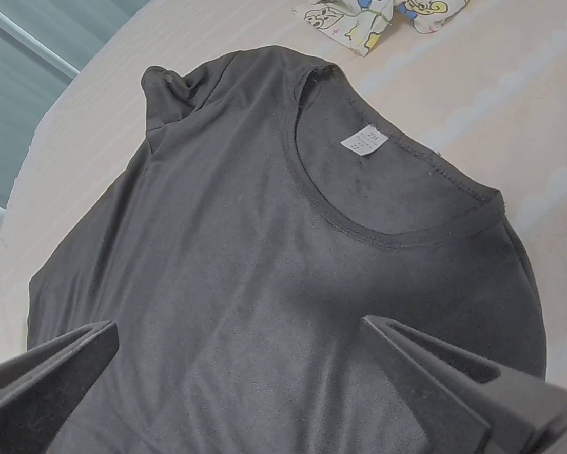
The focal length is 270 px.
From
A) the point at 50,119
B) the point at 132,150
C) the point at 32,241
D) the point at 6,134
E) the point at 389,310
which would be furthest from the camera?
the point at 6,134

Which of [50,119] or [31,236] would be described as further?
[50,119]

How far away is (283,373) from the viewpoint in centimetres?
16.5

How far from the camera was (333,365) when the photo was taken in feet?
0.507

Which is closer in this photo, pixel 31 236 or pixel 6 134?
pixel 31 236

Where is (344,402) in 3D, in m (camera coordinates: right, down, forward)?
(0.038, 0.102, 0.144)

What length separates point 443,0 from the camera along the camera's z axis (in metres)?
0.175

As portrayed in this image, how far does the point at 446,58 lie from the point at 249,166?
0.639ft

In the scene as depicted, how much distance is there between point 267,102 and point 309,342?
20.6 cm

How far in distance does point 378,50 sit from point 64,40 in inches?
64.40

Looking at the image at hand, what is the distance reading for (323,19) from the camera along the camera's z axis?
0.809 feet

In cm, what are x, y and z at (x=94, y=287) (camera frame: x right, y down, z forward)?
(-22.3, 8.0, 26.9)

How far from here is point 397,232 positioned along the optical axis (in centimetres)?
16.6

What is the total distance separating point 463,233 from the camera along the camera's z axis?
146 millimetres

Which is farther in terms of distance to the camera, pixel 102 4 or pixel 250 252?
pixel 102 4

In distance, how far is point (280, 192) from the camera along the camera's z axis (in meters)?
0.207

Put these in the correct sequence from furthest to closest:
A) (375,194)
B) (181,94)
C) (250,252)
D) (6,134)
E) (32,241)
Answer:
(6,134), (32,241), (181,94), (250,252), (375,194)

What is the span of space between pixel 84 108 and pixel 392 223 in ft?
2.628

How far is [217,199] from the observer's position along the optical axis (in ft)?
0.757

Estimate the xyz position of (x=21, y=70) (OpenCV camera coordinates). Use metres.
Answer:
(-1.458, -0.863, 0.874)

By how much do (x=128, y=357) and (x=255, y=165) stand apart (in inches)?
8.55

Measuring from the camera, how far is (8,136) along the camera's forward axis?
44.90 inches

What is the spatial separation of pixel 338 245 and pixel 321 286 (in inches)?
1.12
